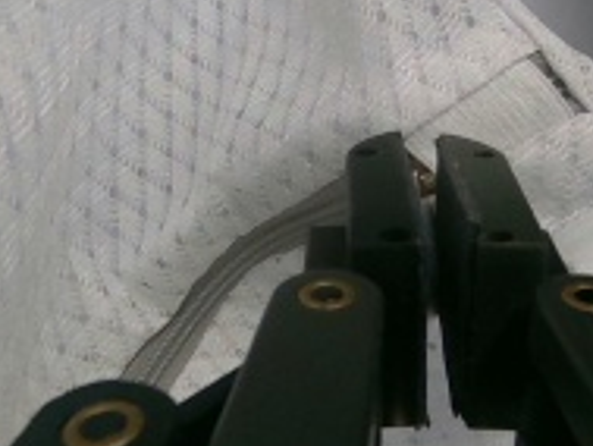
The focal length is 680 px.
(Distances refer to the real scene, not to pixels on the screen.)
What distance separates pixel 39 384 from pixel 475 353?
0.279 feet

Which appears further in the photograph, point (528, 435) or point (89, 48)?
point (89, 48)

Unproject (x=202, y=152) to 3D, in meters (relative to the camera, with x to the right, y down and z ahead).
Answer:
(-0.020, -0.016, 0.155)

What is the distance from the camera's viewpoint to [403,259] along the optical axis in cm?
8.5

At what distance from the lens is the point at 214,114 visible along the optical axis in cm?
15.9

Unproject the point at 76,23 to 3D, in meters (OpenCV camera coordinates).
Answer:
(-0.050, -0.046, 0.163)

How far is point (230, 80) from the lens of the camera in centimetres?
16.1

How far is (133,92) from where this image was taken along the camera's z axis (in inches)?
6.37

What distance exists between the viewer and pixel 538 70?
145 mm

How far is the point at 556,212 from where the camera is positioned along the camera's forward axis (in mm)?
143

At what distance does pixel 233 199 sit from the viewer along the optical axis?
14.3 centimetres

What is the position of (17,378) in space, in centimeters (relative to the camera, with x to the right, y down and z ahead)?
(-5.2, 2.9, 13.6)

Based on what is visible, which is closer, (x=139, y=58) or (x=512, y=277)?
(x=512, y=277)

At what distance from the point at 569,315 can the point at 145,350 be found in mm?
84

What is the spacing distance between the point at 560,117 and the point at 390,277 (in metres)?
0.08

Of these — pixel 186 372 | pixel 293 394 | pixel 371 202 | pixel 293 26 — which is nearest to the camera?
pixel 293 394

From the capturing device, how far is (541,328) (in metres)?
0.07

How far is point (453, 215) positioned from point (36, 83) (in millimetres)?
102

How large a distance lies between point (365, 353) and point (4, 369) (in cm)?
9.3

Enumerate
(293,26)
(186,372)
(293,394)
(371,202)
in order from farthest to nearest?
(293,26) → (186,372) → (371,202) → (293,394)

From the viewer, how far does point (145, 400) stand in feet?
0.22

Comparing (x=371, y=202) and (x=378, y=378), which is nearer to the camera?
(x=378, y=378)

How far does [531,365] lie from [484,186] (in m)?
0.03
